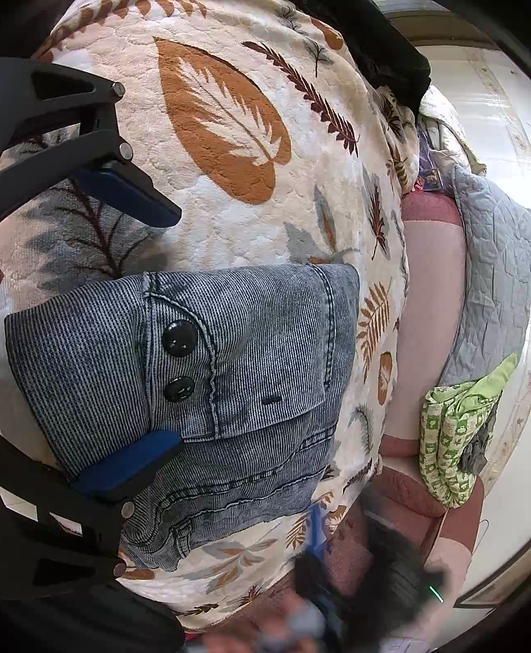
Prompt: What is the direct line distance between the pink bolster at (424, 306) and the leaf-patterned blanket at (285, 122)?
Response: Around 56.1 cm.

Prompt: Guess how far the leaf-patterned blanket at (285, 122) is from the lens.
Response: Looks like 16.9 cm.

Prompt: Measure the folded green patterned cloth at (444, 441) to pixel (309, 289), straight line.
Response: About 63.4 cm.

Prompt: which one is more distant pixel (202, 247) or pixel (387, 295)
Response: Pixel (387, 295), I'd say.

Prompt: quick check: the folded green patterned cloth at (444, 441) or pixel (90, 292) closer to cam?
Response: Pretty sure it's pixel (90, 292).

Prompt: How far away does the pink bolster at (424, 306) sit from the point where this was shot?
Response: Close to 52.6 cm.

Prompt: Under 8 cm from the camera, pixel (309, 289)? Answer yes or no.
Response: no

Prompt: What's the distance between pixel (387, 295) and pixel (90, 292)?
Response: I'd say 44.2 cm.

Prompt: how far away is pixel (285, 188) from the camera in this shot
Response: I'd say 18.2 cm.

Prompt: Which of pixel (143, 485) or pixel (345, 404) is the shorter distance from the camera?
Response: Pretty sure it's pixel (143, 485).

